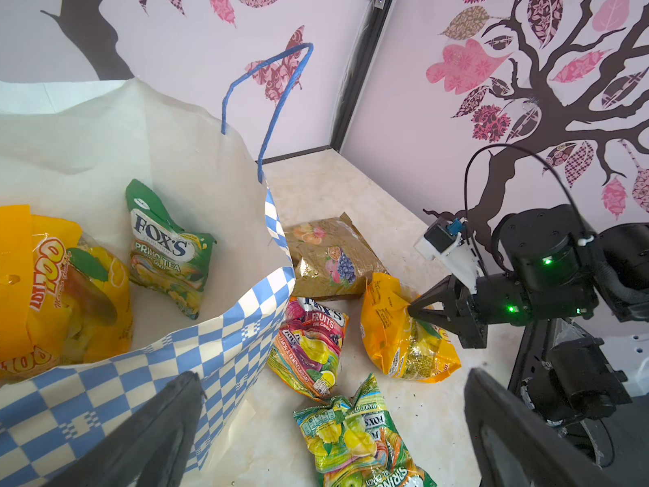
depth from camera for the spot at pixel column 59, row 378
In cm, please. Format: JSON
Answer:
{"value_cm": 11.5}
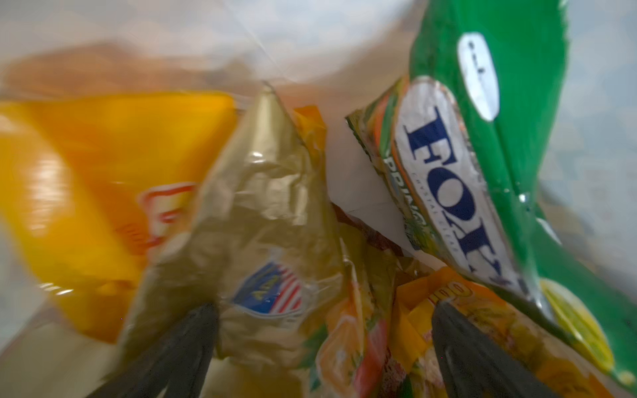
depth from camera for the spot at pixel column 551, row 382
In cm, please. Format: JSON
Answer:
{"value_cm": 9.7}
